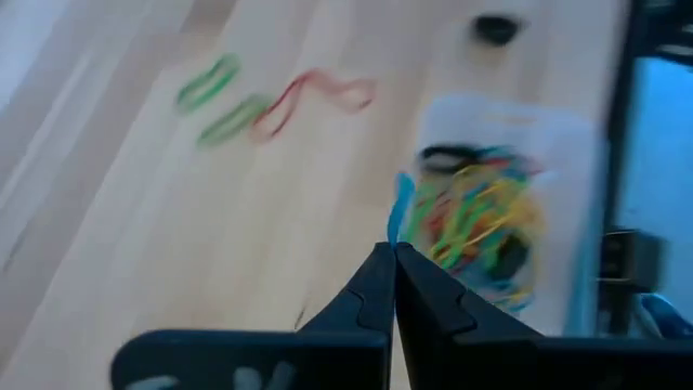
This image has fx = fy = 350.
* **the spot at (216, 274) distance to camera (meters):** 0.331
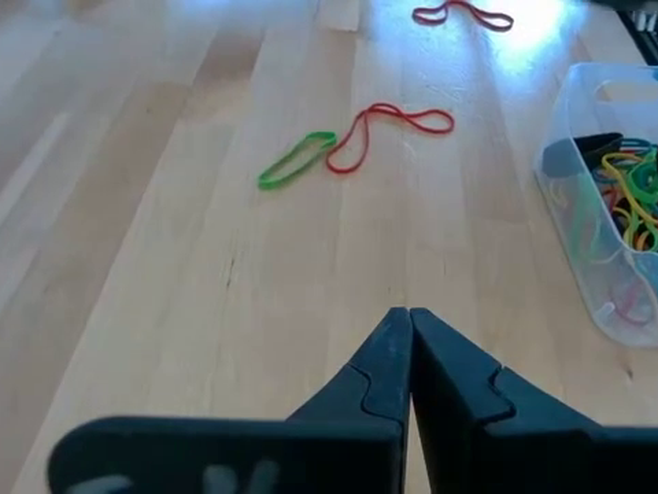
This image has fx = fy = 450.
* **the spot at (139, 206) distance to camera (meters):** 0.313
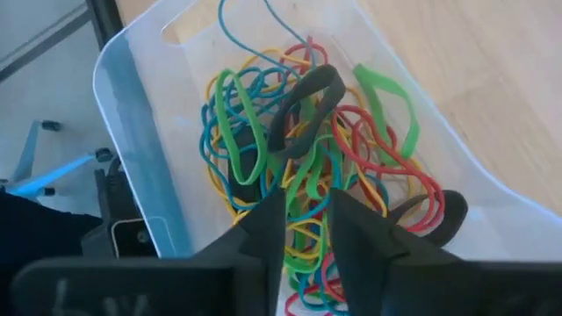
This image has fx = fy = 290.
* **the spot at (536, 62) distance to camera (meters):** 0.160
